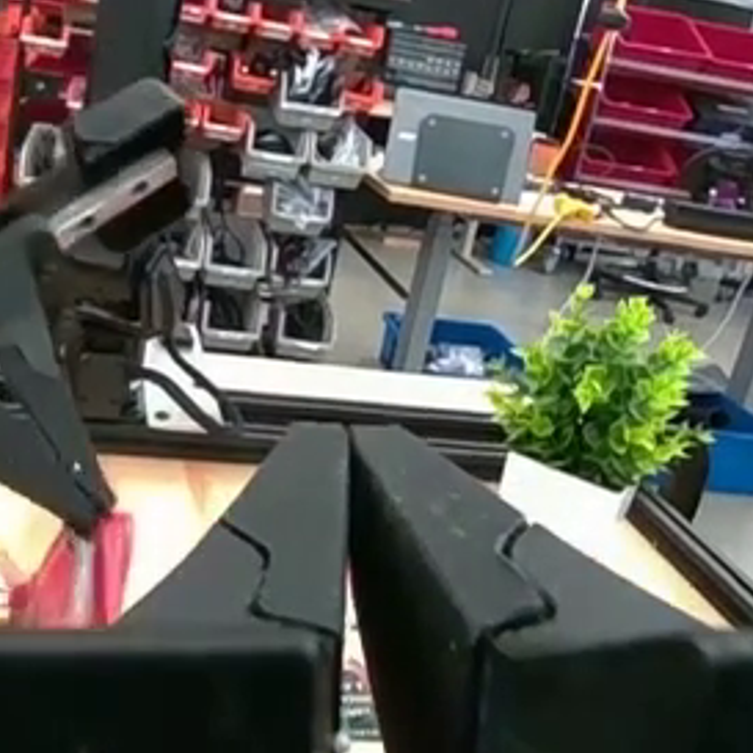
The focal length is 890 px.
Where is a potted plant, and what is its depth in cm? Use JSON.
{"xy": [591, 401], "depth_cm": 46.6}
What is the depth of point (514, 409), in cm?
50.1
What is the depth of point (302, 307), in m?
2.339
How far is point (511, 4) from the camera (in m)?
3.741
